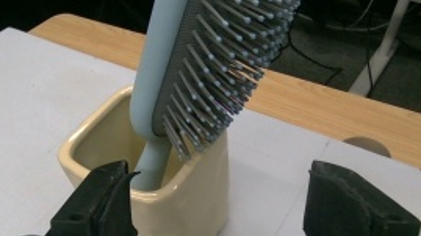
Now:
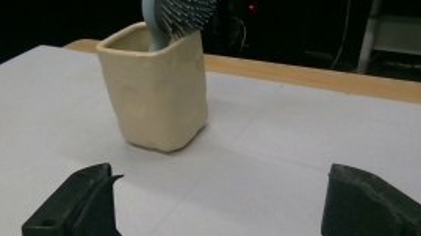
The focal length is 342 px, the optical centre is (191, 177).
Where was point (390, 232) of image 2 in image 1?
on the gripper
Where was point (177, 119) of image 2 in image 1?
out of view
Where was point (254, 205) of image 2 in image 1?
out of view
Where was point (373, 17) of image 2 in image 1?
out of view
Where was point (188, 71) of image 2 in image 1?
[206, 188]
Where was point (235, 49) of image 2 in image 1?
out of view
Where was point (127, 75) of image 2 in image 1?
hidden
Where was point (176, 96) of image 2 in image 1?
[186, 231]
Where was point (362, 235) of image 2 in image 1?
on the gripper
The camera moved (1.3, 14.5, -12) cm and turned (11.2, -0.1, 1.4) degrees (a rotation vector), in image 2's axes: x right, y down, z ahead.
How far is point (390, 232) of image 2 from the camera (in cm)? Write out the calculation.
In image 1: it moves with the camera, so can't triangulate
Depth by eye ≈ 7.3 cm
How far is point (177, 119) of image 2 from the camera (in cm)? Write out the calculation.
In image 1: out of view, so can't triangulate
Depth by eye ≈ 32.8 cm
